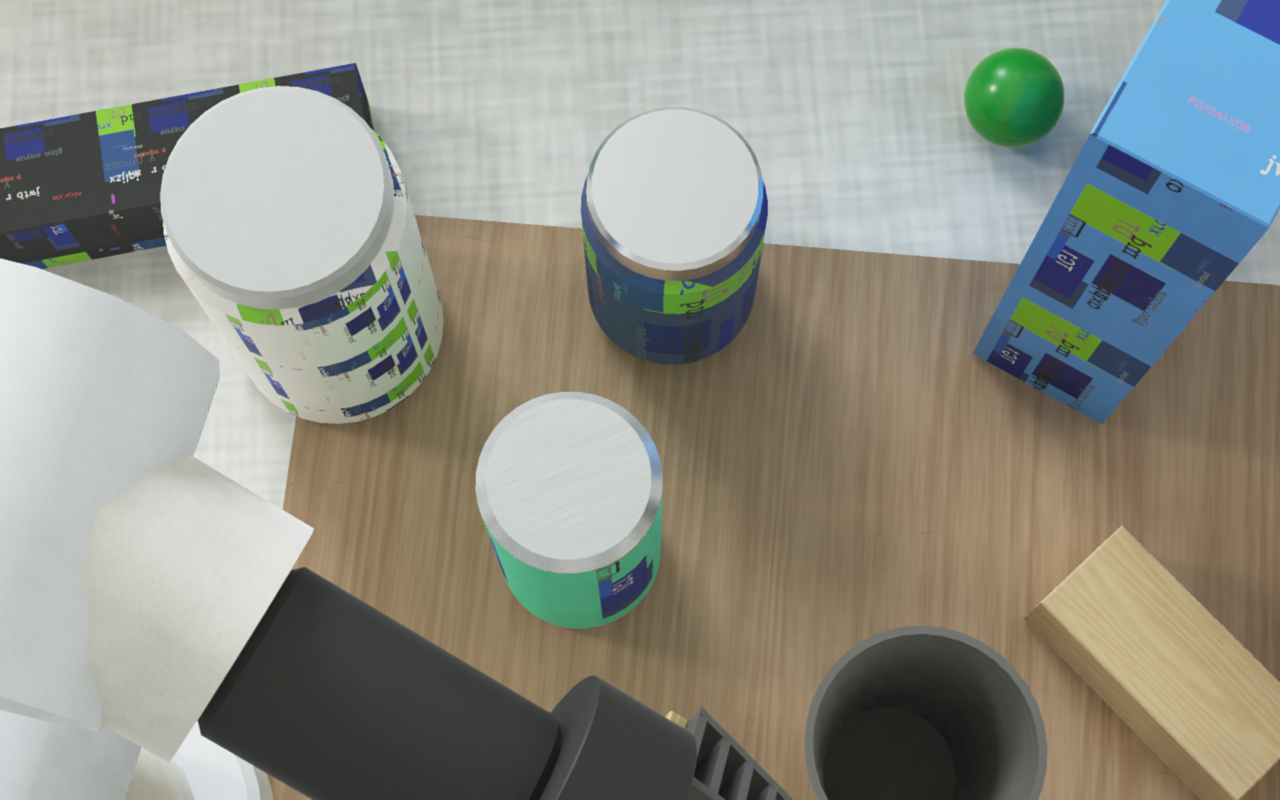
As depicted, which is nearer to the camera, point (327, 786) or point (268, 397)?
point (327, 786)

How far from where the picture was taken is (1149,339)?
2.258 feet

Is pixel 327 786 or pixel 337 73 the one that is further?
pixel 337 73

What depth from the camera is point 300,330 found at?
667 millimetres

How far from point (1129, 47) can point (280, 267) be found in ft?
1.341

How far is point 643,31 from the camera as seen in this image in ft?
2.755

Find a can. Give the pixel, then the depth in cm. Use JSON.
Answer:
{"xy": [573, 507], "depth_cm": 65.1}

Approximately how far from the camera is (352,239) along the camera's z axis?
648mm

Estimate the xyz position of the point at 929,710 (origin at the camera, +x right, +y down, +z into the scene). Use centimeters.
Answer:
(11.4, 12.2, 73.5)

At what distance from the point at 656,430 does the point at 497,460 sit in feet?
0.466

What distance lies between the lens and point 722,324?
2.482 feet

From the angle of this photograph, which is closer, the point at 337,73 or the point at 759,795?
the point at 759,795

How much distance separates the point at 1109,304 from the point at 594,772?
0.327 meters

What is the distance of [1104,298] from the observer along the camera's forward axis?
0.679m

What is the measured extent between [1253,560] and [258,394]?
1.379 feet

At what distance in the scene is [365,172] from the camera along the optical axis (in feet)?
2.149

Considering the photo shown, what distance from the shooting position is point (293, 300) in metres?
0.647

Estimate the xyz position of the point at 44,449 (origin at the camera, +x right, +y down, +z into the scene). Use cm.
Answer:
(-13.2, 1.1, 41.5)
